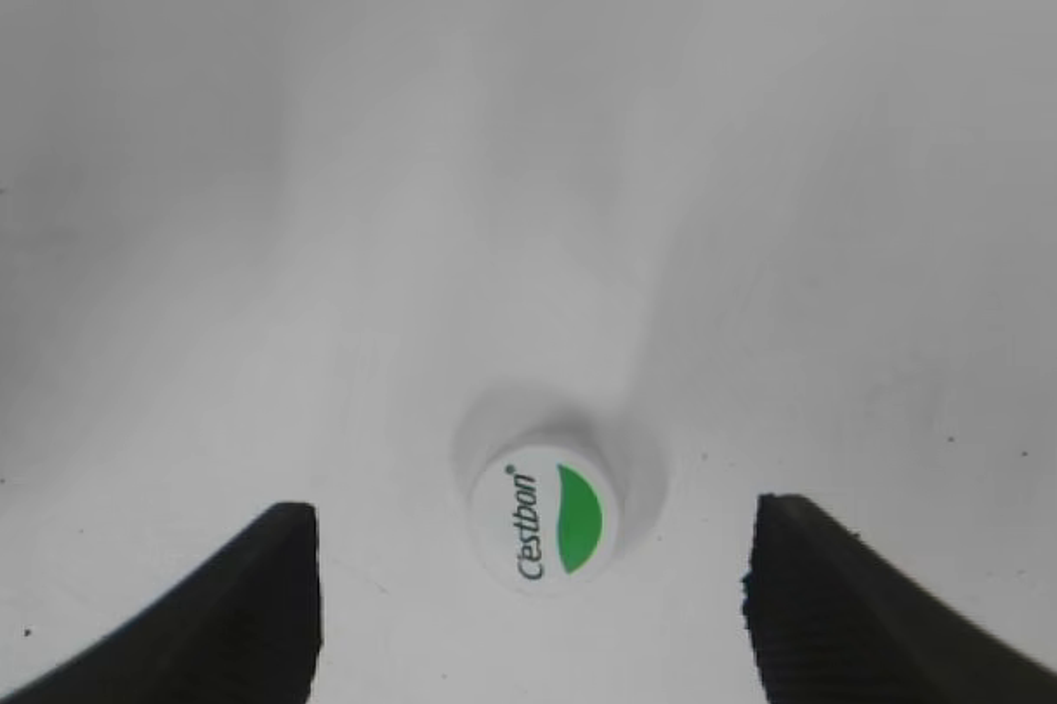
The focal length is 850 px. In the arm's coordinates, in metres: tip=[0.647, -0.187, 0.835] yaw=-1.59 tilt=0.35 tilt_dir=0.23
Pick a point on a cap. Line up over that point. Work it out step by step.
Cap: pixel (547, 514)
Where the gripper would land: (552, 499)
Error right in the image ≈ -0.001 m
Error up in the image ≈ -0.002 m
Image right, in the arm's axes = (cos(yaw), sin(yaw)) = (cos(-1.59), sin(-1.59)) = (-0.019, -1.000)
Image up, in the arm's axes = (-sin(yaw), cos(yaw)) = (1.000, -0.019)
Move = error right × image right + error up × image up = -0.001 × (-0.019, -1.000) + (-0.002) × (1.000, -0.019) = (-0.002, 0.001) m
New position = tip + move = (0.647, -0.187) + (-0.002, 0.001) = (0.645, -0.186) m
Length of the move = √((-0.002)² + 0.001²) = 0.002 m
Lined up already (within 0.02 m)? 0.002 < 0.02, so yes
